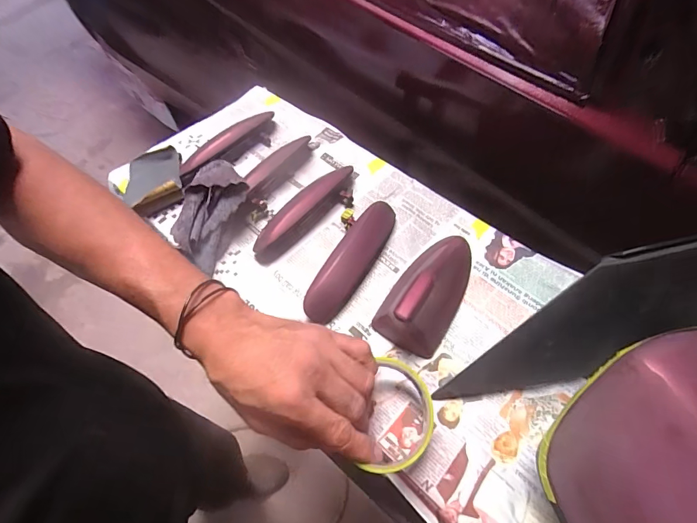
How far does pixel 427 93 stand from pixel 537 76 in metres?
0.30

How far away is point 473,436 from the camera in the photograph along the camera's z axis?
1.083ft

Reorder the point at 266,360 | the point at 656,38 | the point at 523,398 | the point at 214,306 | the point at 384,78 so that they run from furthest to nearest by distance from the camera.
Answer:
the point at 384,78, the point at 656,38, the point at 523,398, the point at 214,306, the point at 266,360

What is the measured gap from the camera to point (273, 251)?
1.437 ft

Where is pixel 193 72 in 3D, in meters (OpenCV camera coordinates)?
(-0.523, -0.640, 1.301)

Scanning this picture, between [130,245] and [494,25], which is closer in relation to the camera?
[130,245]

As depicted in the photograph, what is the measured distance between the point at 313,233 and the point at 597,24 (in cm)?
39.4

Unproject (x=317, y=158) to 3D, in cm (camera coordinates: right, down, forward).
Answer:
(-4.1, -13.9, 51.6)

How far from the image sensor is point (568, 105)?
51.2 cm

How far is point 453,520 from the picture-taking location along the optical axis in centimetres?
30.1

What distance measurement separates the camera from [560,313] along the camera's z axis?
0.981ft

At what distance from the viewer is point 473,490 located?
30.9 cm

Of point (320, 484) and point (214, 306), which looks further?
point (320, 484)

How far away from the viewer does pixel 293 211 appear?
0.45 m

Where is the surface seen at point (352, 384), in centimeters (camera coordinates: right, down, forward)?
(0.3, 9.3, 29.3)

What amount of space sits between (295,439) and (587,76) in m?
0.54

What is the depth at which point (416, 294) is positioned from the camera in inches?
13.29

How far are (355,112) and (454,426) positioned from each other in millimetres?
644

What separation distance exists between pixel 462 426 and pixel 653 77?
45.4cm

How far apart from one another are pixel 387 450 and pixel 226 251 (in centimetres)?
27.2

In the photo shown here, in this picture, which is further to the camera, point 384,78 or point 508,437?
point 384,78

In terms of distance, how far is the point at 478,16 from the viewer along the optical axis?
526mm

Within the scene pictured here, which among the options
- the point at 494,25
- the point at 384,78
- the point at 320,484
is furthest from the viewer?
the point at 320,484
